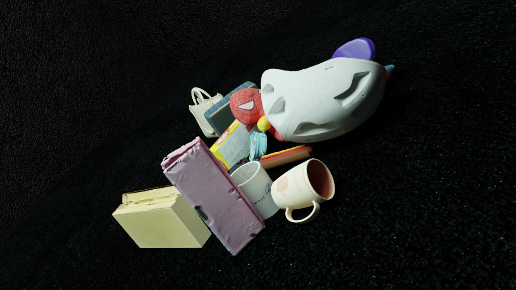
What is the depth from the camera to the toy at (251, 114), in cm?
101.3
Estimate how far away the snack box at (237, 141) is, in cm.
108.3
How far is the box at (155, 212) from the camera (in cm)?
90.2
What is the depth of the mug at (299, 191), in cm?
70.7
